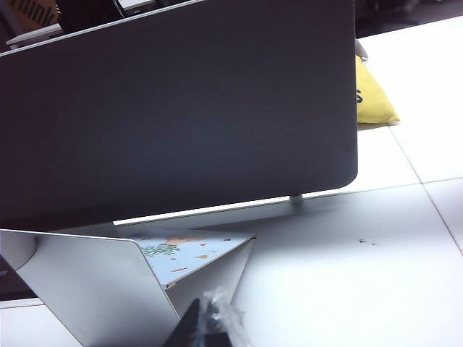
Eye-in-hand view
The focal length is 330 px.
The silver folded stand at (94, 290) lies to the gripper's left.
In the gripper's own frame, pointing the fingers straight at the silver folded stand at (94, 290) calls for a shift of 0.141 m to the left and 0.202 m down.
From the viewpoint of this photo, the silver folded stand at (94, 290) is 0.343 m away.
